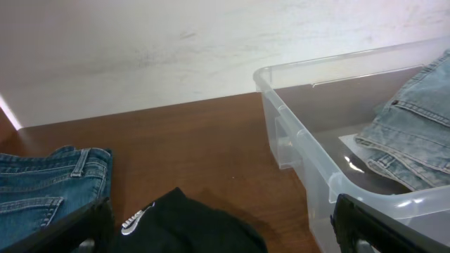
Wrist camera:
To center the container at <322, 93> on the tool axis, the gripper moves 15 cm to the right and 4 cm down.
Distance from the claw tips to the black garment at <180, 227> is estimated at 17 cm.
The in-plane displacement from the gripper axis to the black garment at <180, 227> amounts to 5 cm to the left and 13 cm down.
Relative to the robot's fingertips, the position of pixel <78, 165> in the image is higher.
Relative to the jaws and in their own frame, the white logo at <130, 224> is 10 cm to the left, 12 cm down and 9 cm forward.
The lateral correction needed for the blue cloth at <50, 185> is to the left.
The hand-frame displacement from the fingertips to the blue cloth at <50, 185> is 26 cm to the left, 15 cm down and 19 cm forward.
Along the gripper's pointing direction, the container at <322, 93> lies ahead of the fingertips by 28 cm.
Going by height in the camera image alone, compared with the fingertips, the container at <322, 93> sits higher.
